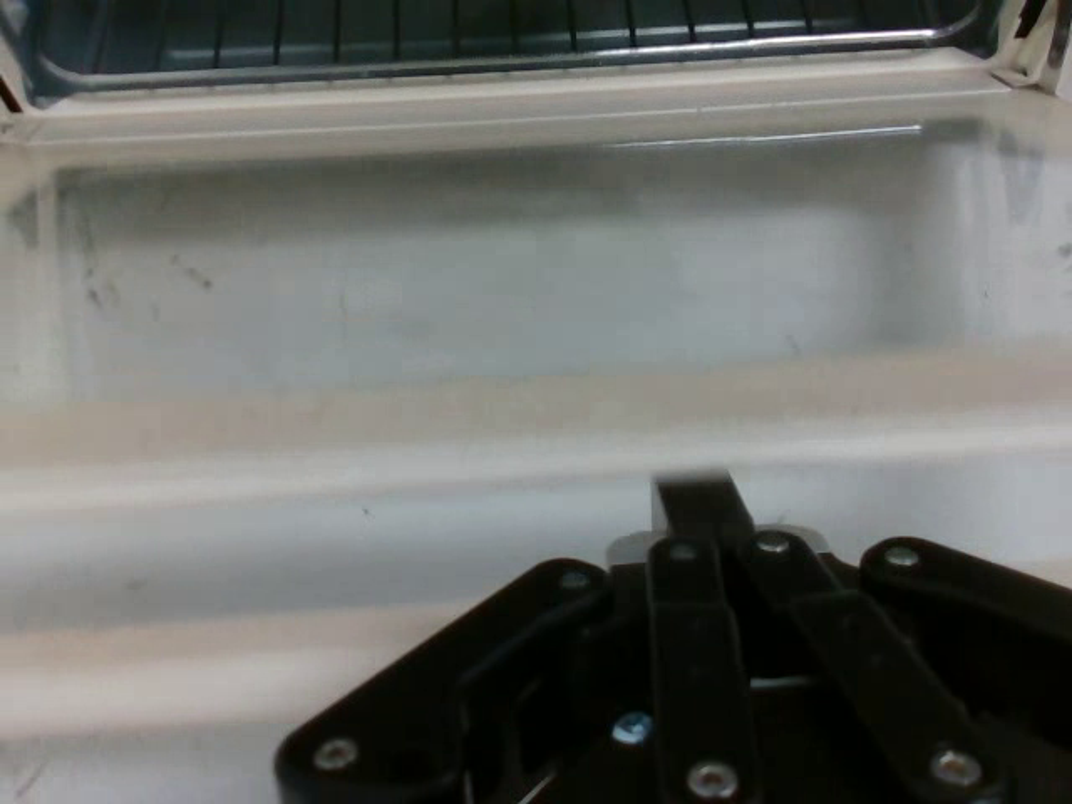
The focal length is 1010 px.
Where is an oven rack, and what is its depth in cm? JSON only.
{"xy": [503, 34], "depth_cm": 46.4}
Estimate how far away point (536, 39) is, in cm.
46.1
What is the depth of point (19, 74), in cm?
39.1
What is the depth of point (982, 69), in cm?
40.2
